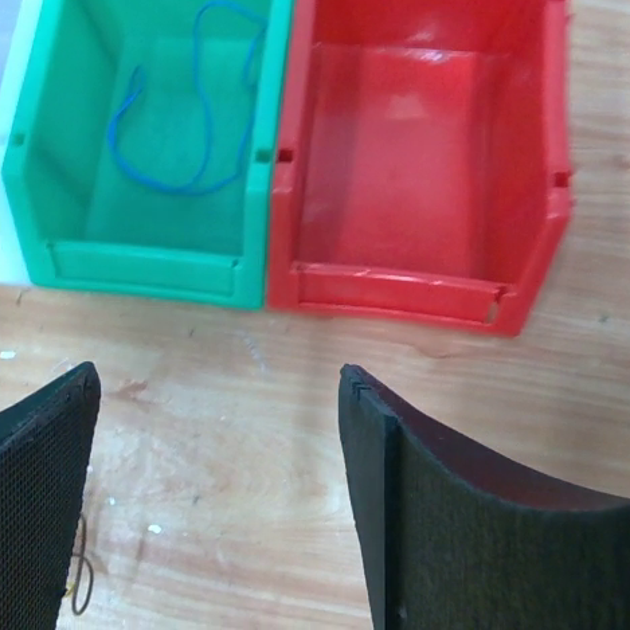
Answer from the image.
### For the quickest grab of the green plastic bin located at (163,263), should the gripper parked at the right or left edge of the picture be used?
left

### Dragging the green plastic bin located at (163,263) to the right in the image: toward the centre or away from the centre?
toward the centre

